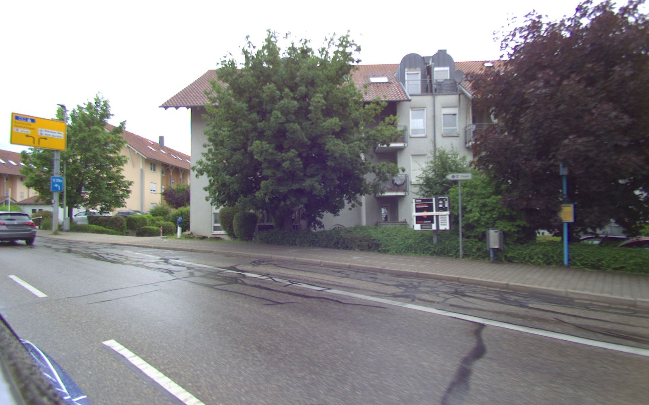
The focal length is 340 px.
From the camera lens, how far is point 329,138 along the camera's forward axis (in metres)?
12.7

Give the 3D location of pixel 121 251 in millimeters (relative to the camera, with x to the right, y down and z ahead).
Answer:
(-7534, 1877, 12846)

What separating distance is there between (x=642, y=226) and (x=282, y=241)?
11.9 m

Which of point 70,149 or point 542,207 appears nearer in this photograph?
point 542,207

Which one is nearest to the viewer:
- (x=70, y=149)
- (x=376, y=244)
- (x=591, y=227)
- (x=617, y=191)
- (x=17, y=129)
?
(x=617, y=191)

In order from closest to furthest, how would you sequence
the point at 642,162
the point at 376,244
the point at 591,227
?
1. the point at 642,162
2. the point at 591,227
3. the point at 376,244

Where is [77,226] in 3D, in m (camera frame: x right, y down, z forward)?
(-19.21, 1.91, 26.73)

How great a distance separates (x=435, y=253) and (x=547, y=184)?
367 cm

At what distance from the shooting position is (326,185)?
12819mm

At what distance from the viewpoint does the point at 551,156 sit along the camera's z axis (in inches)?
356

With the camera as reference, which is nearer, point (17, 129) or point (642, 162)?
point (642, 162)

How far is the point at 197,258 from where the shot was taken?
11.4 metres

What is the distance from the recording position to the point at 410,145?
2001cm

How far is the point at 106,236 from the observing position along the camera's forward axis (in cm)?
2095

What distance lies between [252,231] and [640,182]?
46.0 feet

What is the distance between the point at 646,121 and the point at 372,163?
8.60 meters

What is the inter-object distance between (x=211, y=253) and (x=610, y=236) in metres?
12.8

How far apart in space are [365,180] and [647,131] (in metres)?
8.27

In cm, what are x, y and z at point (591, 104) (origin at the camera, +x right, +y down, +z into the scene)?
(658, -228, 816)

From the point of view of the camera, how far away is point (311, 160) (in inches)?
518

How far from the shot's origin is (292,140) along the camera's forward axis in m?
11.9

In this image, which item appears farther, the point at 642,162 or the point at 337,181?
the point at 337,181

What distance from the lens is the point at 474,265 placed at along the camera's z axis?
924cm
